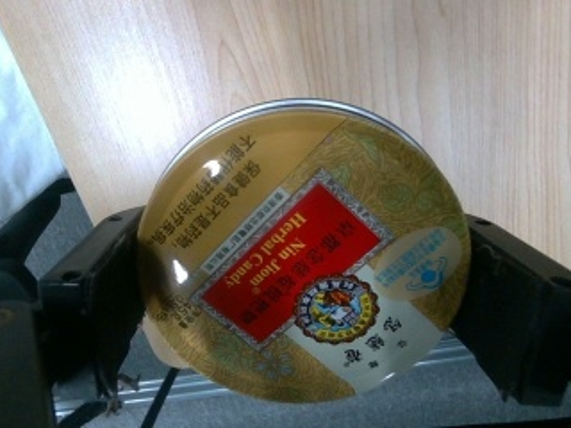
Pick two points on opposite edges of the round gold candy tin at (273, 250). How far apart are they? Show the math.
Physical span ≈ 6.9 cm
Edge pixels: (140, 250), (468, 250)
Apparent span = 468 - 140 = 328 px
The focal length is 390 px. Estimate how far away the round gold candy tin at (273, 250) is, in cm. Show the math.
Depth = focal length · physical span / apparent span = 390 · 6.9 / 328 = 8.2 cm
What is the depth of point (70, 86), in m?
0.242
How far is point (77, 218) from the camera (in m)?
0.898
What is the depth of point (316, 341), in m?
0.084
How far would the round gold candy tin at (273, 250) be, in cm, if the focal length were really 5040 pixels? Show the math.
Depth = focal length · physical span / apparent span = 5040 · 6.9 / 328 = 106.0 cm
